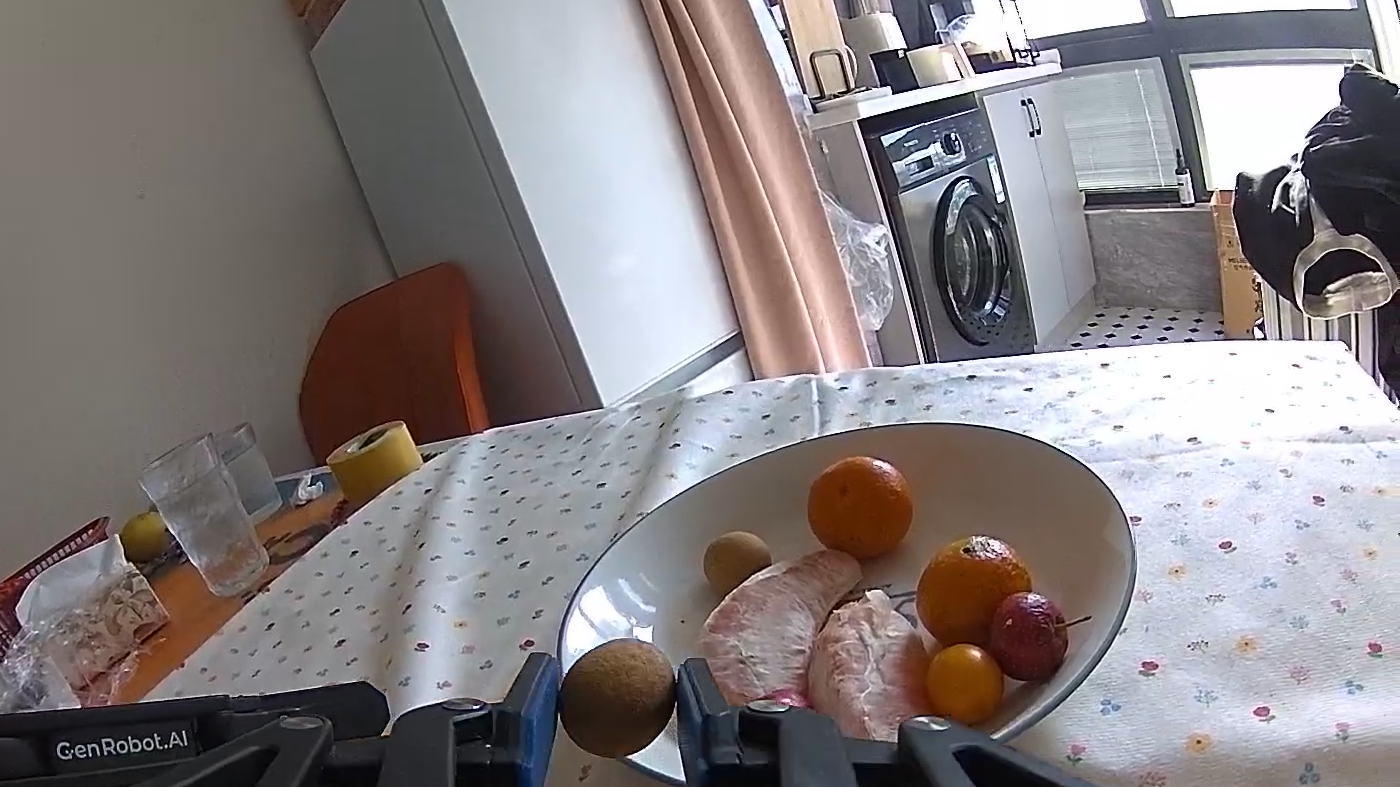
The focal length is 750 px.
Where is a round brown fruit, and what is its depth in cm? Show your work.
Location: (616, 697)
Edges: (616, 639), (616, 757)
Span in pixels = 757 - 639 = 118 px
Physical span ≈ 2.1 cm
Depth = focal length · physical span / span in pixels = 750 · 2.1 / 118 = 13.3 cm
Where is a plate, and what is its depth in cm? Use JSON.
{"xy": [1111, 512], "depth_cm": 21.0}
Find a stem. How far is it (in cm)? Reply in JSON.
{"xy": [1079, 621], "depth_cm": 19.2}
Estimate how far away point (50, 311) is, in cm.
102.1
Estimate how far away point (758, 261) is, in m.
1.24
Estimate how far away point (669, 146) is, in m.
1.15
